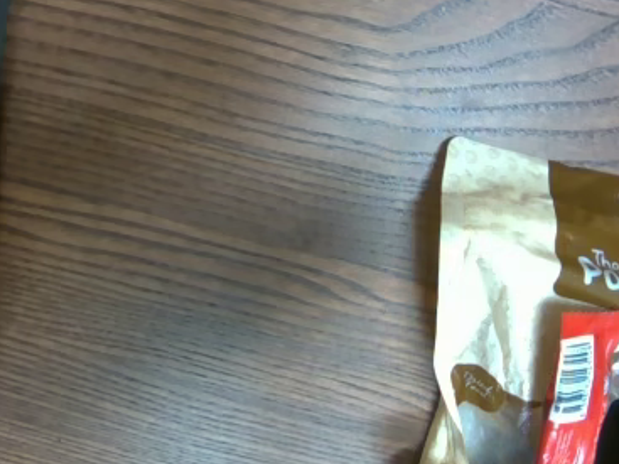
1. Along the viewing direction, how far away is the spot at pixel column 296, row 454 (cm)?
26.3 cm
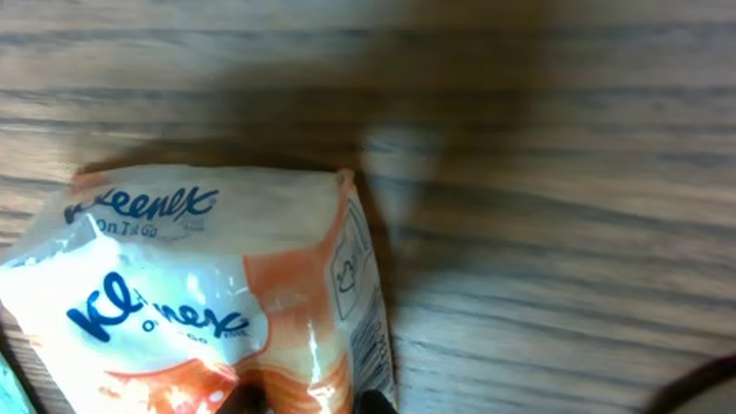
2. Along the viewing direction, how far away is the spot at pixel column 48, row 83 (cm)?
8.2 cm
